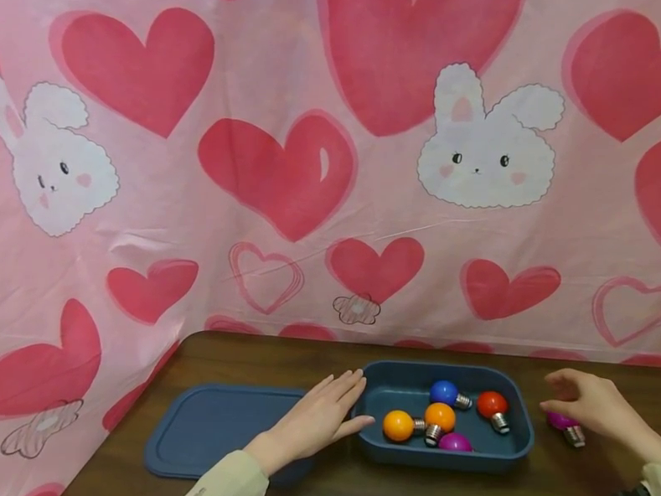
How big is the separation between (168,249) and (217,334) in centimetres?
29.1

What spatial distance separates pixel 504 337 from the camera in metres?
0.683

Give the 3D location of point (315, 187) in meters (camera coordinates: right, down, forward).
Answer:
(-0.021, -0.100, 0.576)

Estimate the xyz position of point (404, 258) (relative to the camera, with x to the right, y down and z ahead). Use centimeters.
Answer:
(12.1, 1.9, 62.3)

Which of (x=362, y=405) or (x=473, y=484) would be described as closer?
(x=473, y=484)

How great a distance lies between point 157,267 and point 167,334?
14.5 cm

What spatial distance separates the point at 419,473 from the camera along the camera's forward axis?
51.7 cm

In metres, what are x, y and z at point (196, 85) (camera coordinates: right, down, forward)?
(-0.163, -0.220, 0.485)

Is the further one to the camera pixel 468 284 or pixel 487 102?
pixel 468 284

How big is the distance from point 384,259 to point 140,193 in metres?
0.373

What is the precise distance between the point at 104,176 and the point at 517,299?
25.50 inches

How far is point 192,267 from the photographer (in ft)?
2.211

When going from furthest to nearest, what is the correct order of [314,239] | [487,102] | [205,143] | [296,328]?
[296,328] → [314,239] → [205,143] → [487,102]

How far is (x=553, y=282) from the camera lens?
59.6 cm

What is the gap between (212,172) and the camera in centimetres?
59.8

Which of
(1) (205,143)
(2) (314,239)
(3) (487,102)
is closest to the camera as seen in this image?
(3) (487,102)

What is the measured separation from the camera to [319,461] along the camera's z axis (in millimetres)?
545

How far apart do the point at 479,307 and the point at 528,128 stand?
12.74 inches

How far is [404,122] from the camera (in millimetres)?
505

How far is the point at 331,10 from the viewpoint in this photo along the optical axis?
47.7cm

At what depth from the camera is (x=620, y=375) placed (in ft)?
2.315

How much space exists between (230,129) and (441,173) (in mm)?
305
